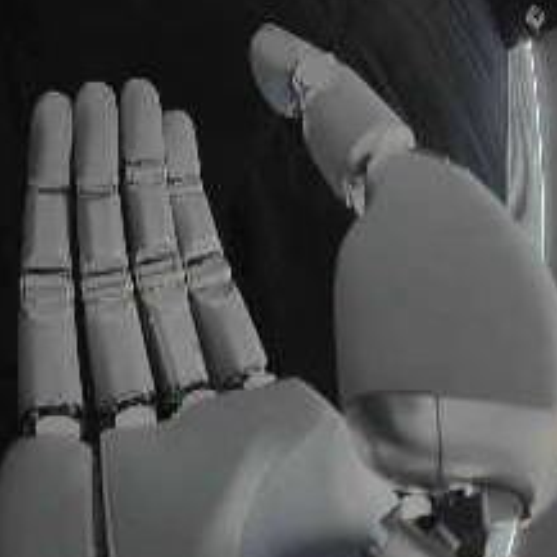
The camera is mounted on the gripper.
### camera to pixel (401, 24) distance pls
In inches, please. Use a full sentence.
In camera coordinates, pixel (401, 24) has a depth of 51.8 inches.

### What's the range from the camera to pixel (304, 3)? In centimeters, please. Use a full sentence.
Looking through the camera, pixel (304, 3) is about 85.8 centimeters away.

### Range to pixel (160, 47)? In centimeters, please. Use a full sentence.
The distance from the camera to pixel (160, 47) is 55.1 centimeters.

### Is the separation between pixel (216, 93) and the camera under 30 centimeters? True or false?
False.

